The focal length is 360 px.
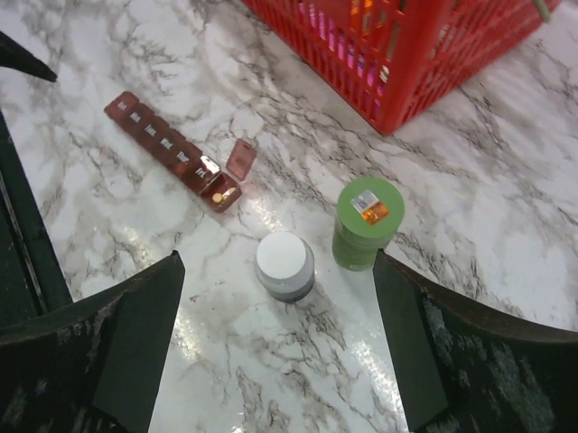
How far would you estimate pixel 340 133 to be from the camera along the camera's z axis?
0.410 metres

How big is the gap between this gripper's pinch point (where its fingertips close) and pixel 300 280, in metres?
0.135

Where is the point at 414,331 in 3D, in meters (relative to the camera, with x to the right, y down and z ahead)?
(0.036, 0.033, 0.103)

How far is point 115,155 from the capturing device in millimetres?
421

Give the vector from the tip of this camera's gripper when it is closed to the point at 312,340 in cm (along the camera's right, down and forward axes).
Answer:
(2.6, 9.5, 18.2)

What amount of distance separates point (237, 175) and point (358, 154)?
0.136 meters

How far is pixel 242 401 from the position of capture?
0.316 metres

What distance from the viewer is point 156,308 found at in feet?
0.400

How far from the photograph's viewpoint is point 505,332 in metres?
0.069

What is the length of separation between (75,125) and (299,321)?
0.367m

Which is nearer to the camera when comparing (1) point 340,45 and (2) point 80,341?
(2) point 80,341

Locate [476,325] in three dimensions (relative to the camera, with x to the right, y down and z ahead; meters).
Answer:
(0.040, 0.023, 0.075)

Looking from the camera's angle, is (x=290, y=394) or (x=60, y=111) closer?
(x=290, y=394)

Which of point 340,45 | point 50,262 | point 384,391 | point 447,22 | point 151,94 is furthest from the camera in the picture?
point 151,94

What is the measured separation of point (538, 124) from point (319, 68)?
0.845 feet

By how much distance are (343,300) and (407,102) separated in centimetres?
20.0

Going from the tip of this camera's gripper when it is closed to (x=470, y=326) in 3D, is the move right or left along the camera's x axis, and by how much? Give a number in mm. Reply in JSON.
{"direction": "right", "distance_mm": 44}

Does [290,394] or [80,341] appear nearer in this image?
[80,341]

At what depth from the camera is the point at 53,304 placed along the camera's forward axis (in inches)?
14.33

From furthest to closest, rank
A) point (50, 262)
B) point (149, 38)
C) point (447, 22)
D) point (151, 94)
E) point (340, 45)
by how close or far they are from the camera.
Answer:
point (149, 38) > point (151, 94) > point (50, 262) > point (340, 45) > point (447, 22)

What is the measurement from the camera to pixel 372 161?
0.394 meters

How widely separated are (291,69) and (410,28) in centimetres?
22.8

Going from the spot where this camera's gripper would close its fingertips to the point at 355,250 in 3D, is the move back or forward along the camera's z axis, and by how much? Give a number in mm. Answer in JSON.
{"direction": "forward", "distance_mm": 139}

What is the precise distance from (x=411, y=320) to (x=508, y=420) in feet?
0.139

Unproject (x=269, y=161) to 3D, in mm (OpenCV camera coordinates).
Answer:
(-25, -65, 403)

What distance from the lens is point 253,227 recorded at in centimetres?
37.6

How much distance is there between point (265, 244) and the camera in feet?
0.906
